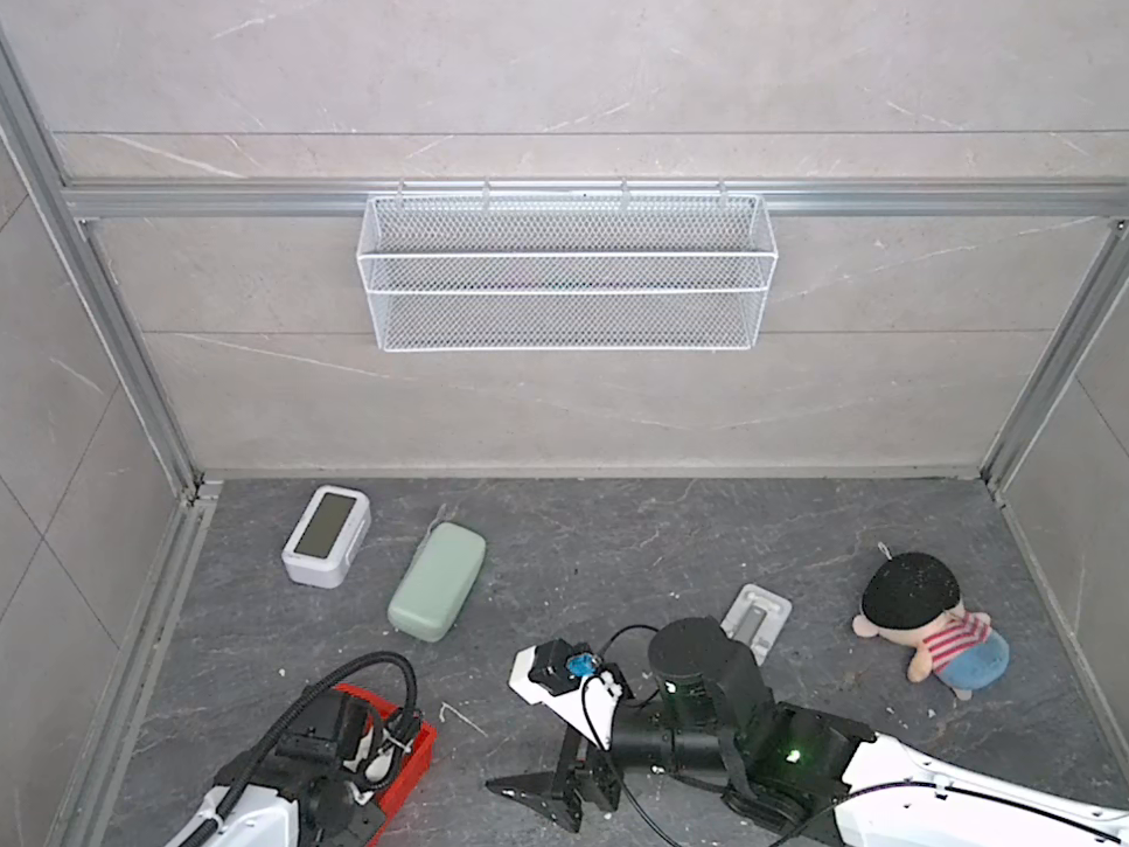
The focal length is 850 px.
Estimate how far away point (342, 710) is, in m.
0.721
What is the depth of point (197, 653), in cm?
105.1
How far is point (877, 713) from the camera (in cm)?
100.1
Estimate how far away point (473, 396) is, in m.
1.171
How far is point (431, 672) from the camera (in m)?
1.024
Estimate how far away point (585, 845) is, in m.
0.891
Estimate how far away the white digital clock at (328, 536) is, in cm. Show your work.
Real span ≈ 14.7 cm
Endpoints: (304, 585), (353, 486)
Span in pixels = √((353 - 304)² + (585 - 486)²) = 110 px
Depth = focal length · real span / span in pixels = 850 · 14.7 / 110 = 113.6 cm
